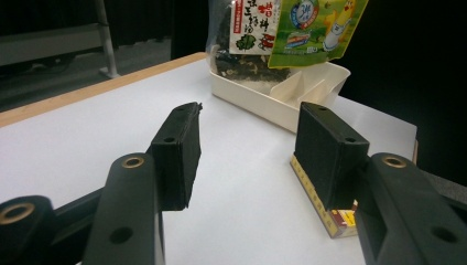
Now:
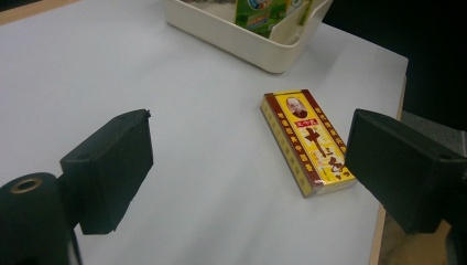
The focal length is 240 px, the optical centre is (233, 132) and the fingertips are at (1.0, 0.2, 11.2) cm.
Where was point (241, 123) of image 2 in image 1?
[275, 174]
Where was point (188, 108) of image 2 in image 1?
[232, 161]
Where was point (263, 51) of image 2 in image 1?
[287, 115]
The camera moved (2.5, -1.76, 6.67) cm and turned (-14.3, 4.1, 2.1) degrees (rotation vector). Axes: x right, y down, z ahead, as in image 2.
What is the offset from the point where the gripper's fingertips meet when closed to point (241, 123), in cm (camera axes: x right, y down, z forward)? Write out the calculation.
Match in image 1: (275, 174)
Lens distortion: small
Without the rotation = (275, 174) rotated by (14.3, -4.1, -2.1) degrees = (257, 112)
Shift in x = 257 - 241 = 16 px
Pixels from centre = 257 - 233 = 24 px
Depth = (focal length * move right - pixels from centre * move ahead) / shift = (240 * 2.5 - 24 * 6.67) / 16 = (600 - 160.08) / 16 = 439.92 / 16 = 27.5 cm
Right of the camera = (x - centre x) * depth / focal length = (241 - 233) * 27.5 / 240 = 0.9 cm
Down from the camera = (y - centre y) * depth / focal length = (123 - 132) * 27.5 / 240 = -1.0 cm
Offset = (right, down, depth) - fingertips = (0.9, -1.0, 27.5) - (1.0, 0.2, 11.2) = (-0.1, -1.2, 16.3) cm
Between the fingers? no
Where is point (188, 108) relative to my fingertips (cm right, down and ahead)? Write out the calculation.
Match in image 1: (232, 161)
Lens distortion: small
Without the rotation = (232, 161) rotated by (14.3, -4.1, -2.1) degrees = (215, 101)
Shift in x = 215 - 188 = 27 px
Pixels from centre = 215 - 233 = -18 px
Depth = (focal length * move right - pixels from centre * move ahead) / shift = (240 * 2.5 - (-18) * 6.67) / 27 = (600 - (-120.06)) / 27 = 720.06 / 27 = 26.7 cm
Right of the camera = (x - centre x) * depth / focal length = (188 - 233) * 26.7 / 240 = -5.0 cm
Down from the camera = (y - centre y) * depth / focal length = (108 - 132) * 26.7 / 240 = -2.7 cm
Offset = (right, down, depth) - fingertips = (-5.0, -2.7, 26.7) - (1.0, 0.2, 11.2) = (-6.0, -2.9, 15.5) cm
Between the fingers? no
